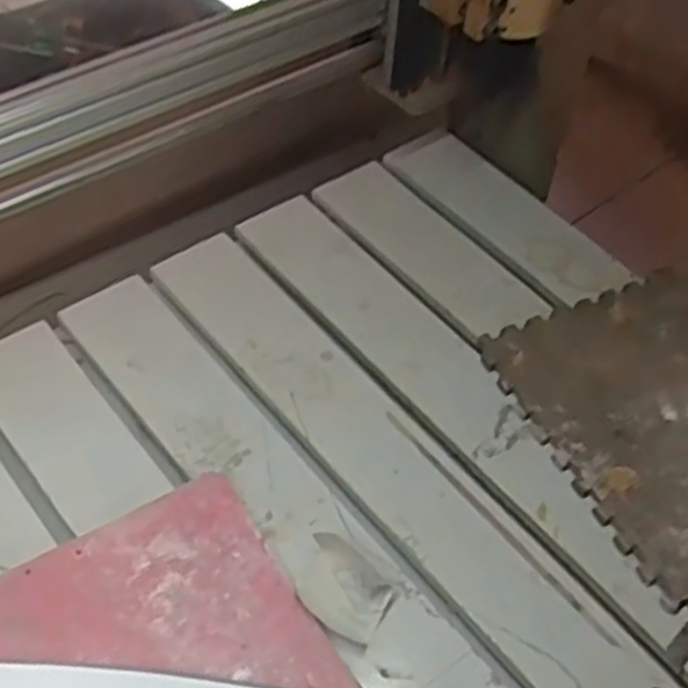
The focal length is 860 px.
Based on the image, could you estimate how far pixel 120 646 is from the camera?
23.94 inches

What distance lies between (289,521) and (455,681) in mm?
183

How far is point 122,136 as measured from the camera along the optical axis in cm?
78.0

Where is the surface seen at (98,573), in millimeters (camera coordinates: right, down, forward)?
(-188, 176, 642)

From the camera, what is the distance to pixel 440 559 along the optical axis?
680 mm

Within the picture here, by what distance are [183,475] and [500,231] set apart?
436 mm

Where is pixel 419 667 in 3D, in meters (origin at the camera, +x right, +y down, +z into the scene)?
(0.057, 0.243, 0.628)

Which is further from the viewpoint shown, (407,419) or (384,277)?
(384,277)

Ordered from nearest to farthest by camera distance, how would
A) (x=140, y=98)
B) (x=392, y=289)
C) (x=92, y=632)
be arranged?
(x=92, y=632) < (x=140, y=98) < (x=392, y=289)

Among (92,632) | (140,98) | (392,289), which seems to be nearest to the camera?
(92,632)

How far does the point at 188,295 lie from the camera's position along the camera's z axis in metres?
0.85

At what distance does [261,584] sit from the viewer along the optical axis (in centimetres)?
64.9

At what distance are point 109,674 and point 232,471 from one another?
21.7cm

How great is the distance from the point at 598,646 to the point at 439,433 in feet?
0.73

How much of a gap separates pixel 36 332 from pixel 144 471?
0.19 meters

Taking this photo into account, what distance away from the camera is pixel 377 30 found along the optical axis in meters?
0.86

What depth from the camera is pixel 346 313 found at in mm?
837

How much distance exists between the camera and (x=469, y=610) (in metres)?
0.66

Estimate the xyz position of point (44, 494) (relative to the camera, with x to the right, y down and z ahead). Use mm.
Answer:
(-248, 125, 702)

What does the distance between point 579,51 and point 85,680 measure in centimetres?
154.2

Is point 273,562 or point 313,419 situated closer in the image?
point 273,562

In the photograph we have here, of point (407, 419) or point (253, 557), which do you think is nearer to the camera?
point (253, 557)

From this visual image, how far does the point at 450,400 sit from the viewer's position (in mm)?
786
